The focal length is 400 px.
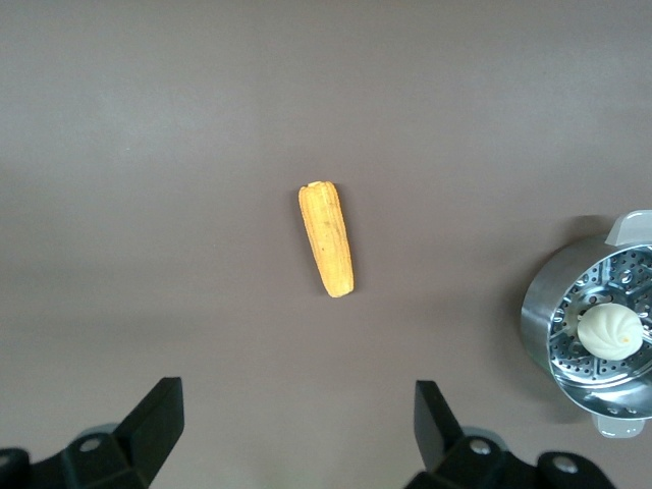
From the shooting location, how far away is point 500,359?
1.927 ft

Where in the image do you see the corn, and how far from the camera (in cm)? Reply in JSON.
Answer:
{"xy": [327, 237], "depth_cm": 51.2}

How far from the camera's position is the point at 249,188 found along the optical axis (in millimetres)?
541

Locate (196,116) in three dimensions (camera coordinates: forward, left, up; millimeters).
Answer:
(522, 176, 172)

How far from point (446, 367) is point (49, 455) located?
2.136 ft

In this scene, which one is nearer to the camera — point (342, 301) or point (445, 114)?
point (445, 114)

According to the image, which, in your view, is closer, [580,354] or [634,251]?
[634,251]

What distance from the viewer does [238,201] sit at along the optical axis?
0.55 m

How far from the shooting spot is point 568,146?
0.52 meters

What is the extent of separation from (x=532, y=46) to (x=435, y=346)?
42.6 centimetres

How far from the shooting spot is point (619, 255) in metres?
0.54

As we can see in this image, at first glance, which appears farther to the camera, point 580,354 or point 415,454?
point 415,454

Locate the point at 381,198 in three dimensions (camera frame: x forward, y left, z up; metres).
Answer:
(0.541, -0.072, 0.066)

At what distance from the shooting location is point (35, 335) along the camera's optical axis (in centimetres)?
59.1

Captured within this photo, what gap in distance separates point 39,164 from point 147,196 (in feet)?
0.50

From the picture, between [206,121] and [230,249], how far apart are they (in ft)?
0.57

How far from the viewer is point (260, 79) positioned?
51.0cm

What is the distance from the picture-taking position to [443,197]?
0.54 m
